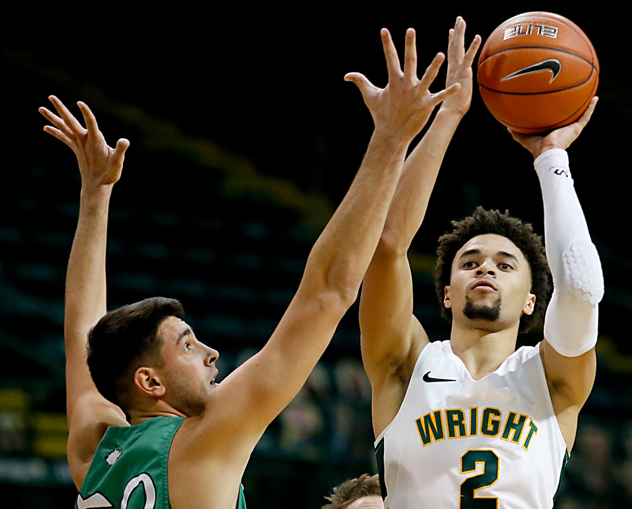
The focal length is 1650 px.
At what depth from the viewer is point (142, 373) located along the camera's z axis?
5629 mm

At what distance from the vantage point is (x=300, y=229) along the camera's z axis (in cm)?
2230

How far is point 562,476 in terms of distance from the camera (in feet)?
18.9

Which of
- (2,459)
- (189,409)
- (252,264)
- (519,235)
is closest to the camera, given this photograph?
(189,409)

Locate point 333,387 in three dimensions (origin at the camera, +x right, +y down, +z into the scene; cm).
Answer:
(18, 135, 1677)

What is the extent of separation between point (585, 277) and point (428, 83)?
124cm

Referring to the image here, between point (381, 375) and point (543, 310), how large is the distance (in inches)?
48.7

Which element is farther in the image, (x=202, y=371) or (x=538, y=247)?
(x=538, y=247)

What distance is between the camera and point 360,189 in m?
4.65

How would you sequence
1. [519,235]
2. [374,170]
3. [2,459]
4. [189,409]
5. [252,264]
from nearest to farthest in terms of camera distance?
[374,170] → [189,409] → [519,235] → [2,459] → [252,264]

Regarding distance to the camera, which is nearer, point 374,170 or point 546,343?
point 374,170

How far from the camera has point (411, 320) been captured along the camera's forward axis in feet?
20.5

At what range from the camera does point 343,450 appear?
1513 centimetres

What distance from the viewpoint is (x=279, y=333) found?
4867mm

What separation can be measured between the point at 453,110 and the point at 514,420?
122 cm

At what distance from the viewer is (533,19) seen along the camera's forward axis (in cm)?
630

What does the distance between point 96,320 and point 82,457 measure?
3.51 ft

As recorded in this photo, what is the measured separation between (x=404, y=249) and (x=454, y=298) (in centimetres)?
46

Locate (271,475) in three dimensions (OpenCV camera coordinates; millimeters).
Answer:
(-385, 1935, 14398)

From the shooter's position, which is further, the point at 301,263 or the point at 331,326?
the point at 301,263

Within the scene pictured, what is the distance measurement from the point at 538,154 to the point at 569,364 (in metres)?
0.91

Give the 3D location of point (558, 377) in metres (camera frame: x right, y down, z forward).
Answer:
(0.85, 0.43, 5.78)

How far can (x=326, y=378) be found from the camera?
16859mm
